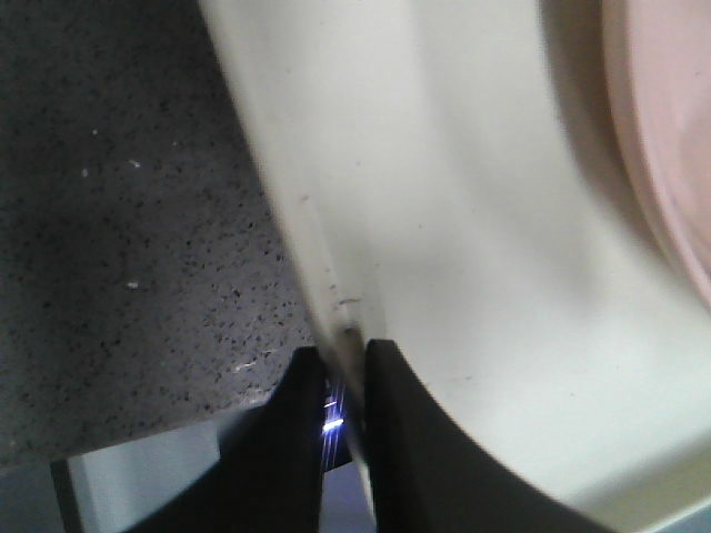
The surface at <338, 59> is at a depth of 124 mm.
The surface at <558, 301> is at a depth of 144 mm.
From where the picture was taken, the surface at <673, 53> is about 143 mm away.
Along the camera's viewing axis, the surface at <368, 148> is 128 mm out.
The surface at <59, 44> has a depth from the camera of 225 mm.
